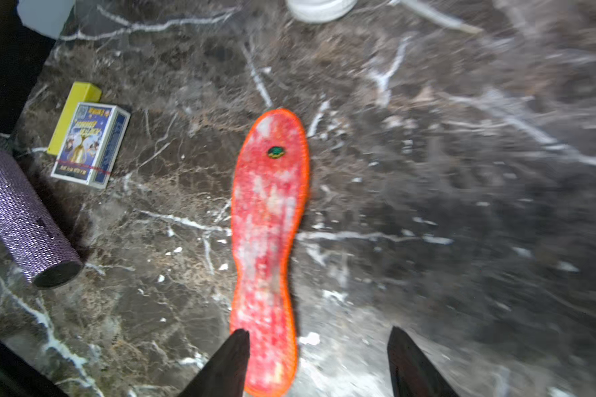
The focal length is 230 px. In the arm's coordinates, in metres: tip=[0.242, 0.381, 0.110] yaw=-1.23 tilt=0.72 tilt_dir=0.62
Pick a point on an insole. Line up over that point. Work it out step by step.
Insole: pixel (271, 171)
Spot straight below the gripper: (345, 300)
Error right in the picture ≈ -0.064 m
Error up in the picture ≈ 0.104 m
Picture right, in the arm's axes = (cos(yaw), sin(yaw)) = (cos(-1.23), sin(-1.23)) = (0.334, -0.942)
Picture up, in the arm's axes = (-sin(yaw), cos(yaw)) = (0.942, 0.334)
Move = error right × picture right + error up × picture up = -0.064 × (0.334, -0.942) + 0.104 × (0.942, 0.334) = (0.077, 0.095) m
Goal = tip + move = (0.242, 0.381) + (0.077, 0.095) = (0.319, 0.476) m
Length of the move = √(0.077² + 0.095²) = 0.122 m
Lined up to begin with (within 0.02 m)? 0.122 ≥ 0.02, so no
